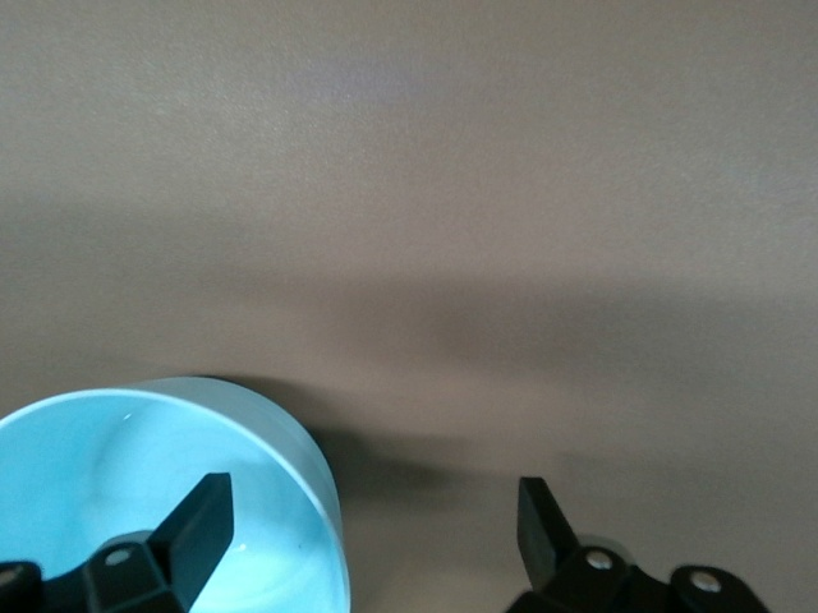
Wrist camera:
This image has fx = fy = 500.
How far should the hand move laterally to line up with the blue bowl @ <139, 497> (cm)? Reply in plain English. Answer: Looks like 8.8 cm to the left.
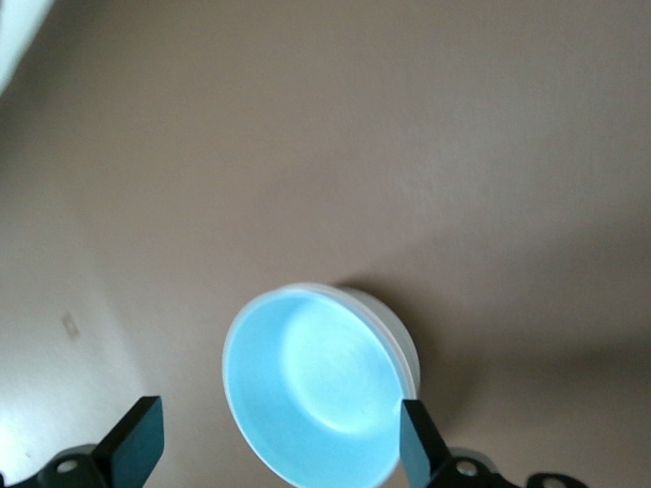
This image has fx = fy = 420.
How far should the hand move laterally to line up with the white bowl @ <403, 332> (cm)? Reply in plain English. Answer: Looks like 6.8 cm to the right.
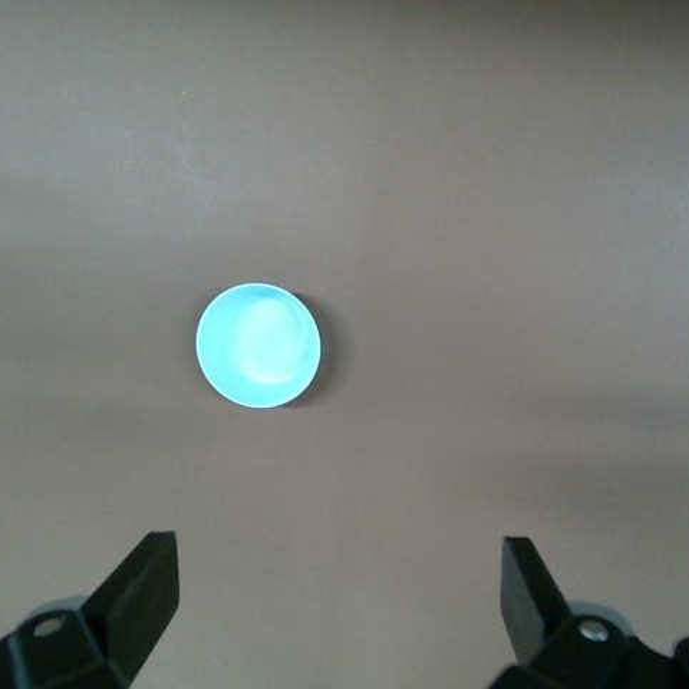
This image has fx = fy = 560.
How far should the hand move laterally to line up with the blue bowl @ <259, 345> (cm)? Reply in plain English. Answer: Looks like 10.9 cm to the left.
